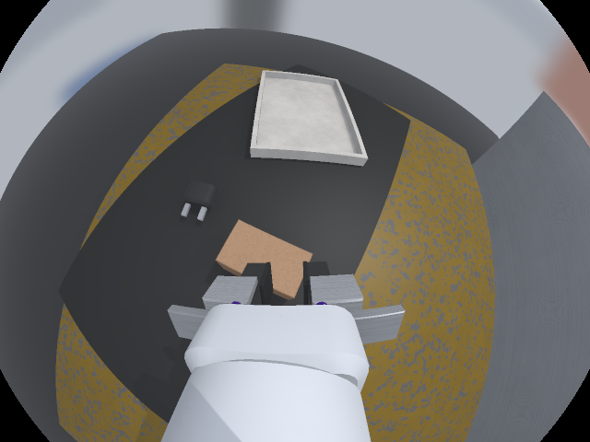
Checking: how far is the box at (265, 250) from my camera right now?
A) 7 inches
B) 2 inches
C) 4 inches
A
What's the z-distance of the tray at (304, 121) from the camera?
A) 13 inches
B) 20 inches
A
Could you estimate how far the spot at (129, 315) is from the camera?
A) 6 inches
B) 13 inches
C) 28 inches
A
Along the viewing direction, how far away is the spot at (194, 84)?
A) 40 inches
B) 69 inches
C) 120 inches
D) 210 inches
B
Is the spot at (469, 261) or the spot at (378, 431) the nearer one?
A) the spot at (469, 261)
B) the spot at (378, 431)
B
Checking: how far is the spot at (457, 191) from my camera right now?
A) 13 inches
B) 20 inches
A
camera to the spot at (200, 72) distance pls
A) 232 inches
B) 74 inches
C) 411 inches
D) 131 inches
B
